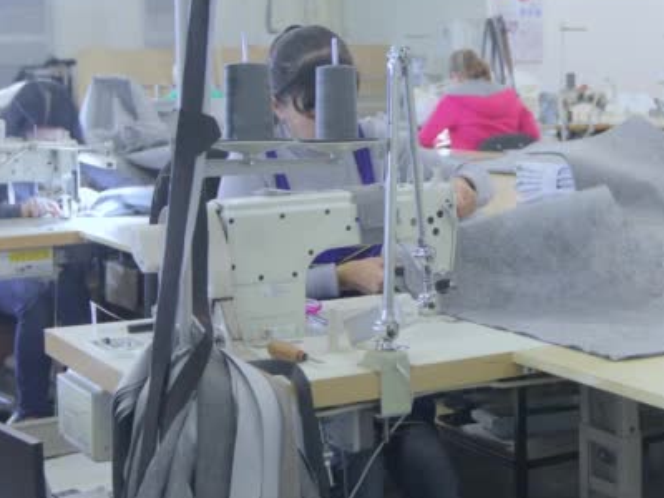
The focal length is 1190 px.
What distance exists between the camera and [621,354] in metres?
1.61

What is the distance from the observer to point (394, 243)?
5.66ft

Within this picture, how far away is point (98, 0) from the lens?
27.0 ft

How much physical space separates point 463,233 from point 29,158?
198cm

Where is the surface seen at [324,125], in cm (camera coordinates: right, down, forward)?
(-1, -19, 179)

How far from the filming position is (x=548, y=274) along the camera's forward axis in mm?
1977

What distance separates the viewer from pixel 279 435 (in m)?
1.35

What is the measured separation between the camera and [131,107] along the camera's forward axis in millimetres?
4672

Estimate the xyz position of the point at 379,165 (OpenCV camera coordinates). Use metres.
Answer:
(0.10, -0.17, 2.47)

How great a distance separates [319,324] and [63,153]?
197 cm

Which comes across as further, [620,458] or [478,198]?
[478,198]

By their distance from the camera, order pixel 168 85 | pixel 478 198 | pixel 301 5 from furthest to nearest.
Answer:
pixel 301 5, pixel 168 85, pixel 478 198

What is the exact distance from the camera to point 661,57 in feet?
30.6

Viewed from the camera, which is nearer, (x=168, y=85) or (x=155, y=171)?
(x=155, y=171)

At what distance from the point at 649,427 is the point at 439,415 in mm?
556

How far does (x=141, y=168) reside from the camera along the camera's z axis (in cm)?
383

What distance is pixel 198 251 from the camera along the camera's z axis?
1.44 meters

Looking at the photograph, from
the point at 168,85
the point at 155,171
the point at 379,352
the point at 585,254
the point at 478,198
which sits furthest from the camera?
the point at 168,85

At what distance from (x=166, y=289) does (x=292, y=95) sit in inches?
39.9

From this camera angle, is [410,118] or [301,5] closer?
[410,118]

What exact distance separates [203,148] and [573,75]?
7.18m

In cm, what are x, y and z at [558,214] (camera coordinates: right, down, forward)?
(38, -6, 200)

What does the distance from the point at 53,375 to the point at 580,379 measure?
94.5 inches
